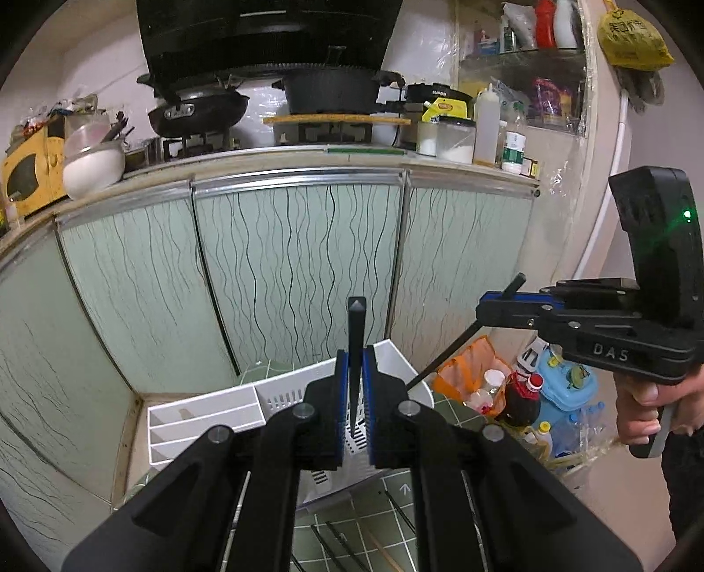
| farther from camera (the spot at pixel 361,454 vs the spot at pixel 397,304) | The spot at pixel 397,304 |
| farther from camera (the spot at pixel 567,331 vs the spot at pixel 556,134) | The spot at pixel 556,134 |
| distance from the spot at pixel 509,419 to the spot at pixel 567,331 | 26.3 inches |
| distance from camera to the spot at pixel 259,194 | 19.4 inches |
